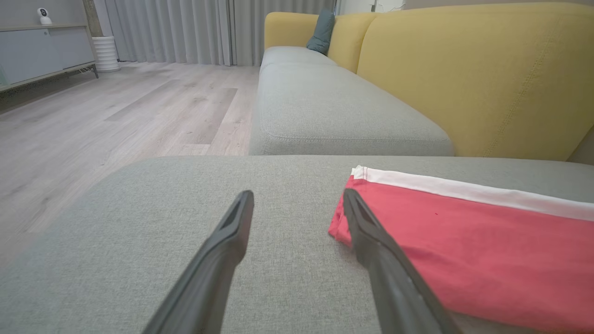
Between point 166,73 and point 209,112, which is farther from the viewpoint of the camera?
point 166,73

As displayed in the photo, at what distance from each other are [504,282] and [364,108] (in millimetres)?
580

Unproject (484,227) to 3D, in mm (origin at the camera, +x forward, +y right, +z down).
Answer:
(227, 193, 51)

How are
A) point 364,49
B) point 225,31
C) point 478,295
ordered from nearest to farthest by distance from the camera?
point 478,295 < point 364,49 < point 225,31

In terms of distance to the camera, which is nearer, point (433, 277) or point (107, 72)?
point (433, 277)

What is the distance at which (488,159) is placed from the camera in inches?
17.55

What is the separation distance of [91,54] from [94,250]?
299.7 centimetres

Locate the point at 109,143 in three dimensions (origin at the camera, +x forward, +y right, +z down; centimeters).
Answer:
(114.4, -97.1, -17.4)

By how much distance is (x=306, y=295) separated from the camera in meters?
0.185

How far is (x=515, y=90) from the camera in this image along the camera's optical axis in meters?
0.509

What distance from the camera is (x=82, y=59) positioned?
2.063 m

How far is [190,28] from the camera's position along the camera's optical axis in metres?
3.038

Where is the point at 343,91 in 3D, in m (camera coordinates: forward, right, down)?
(0.813, 0.168, -0.308)

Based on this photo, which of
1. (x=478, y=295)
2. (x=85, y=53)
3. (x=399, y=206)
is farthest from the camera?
(x=85, y=53)

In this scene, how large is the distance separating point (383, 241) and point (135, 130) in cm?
158.5

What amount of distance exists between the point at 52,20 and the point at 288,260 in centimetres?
336.2

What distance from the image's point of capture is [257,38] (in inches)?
126.25

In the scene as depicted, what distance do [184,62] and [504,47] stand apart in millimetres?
3735

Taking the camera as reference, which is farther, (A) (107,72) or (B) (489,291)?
(A) (107,72)

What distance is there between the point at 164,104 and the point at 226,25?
199.8 centimetres

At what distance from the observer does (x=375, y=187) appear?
0.294m

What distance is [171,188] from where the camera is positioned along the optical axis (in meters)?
0.304

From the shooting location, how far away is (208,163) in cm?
36.8
